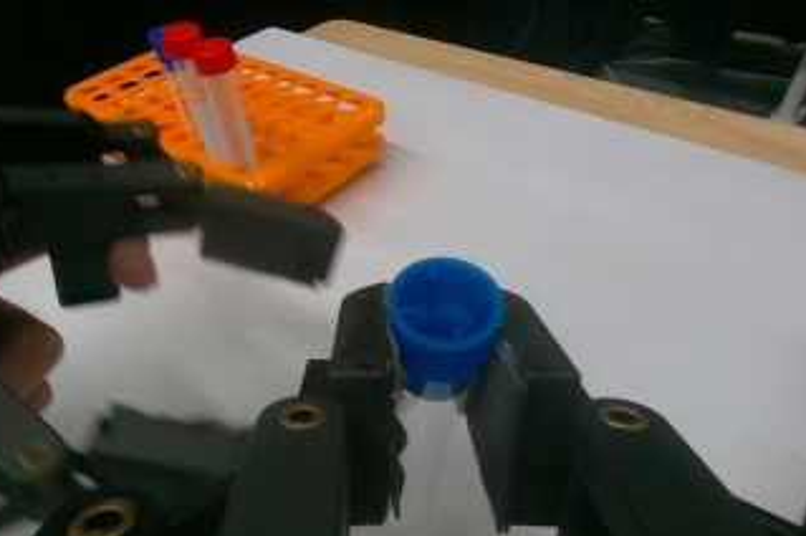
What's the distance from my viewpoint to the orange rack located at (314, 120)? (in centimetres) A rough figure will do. Maybe 36 centimetres.
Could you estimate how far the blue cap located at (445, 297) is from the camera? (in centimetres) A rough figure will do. The blue cap located at (445, 297) sits about 10 centimetres away.
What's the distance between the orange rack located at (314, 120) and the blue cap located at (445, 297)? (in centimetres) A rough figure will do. It's about 29 centimetres.
